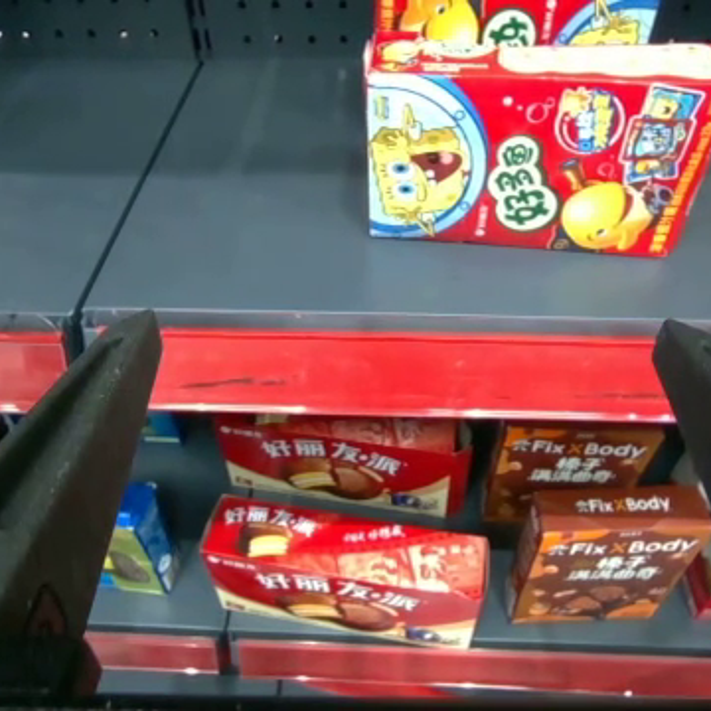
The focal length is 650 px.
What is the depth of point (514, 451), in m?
0.66
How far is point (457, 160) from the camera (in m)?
0.31
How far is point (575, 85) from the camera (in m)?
0.28
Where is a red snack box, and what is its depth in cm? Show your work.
Position in the image: (548, 139)
Edge pixels: (546, 247), (554, 46)
Apparent size = sqrt((554 - 546)^2 + (247 - 46)^2) = 201 px
Real size ≈ 9.7 cm
Depth = focal length * real size / apparent size = 650 * 9.7 / 201 = 31.4 cm
